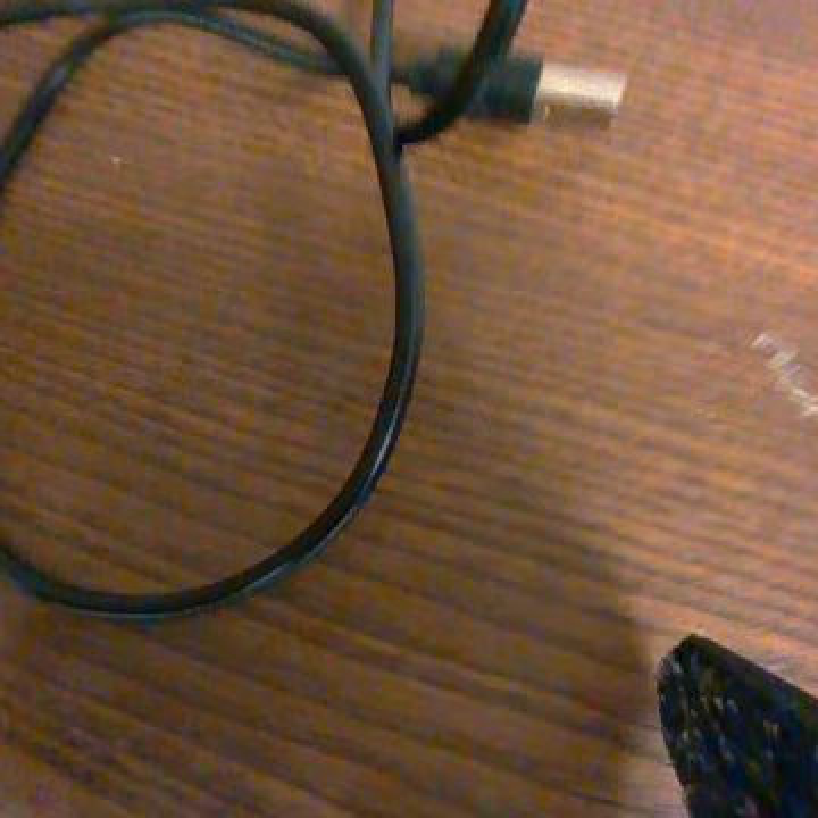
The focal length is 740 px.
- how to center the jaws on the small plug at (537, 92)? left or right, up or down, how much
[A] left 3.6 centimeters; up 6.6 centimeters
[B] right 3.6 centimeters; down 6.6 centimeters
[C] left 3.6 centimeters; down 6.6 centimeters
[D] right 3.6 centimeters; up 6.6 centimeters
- [D] right 3.6 centimeters; up 6.6 centimeters
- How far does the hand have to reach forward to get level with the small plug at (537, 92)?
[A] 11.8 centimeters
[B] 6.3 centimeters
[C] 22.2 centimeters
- [B] 6.3 centimeters
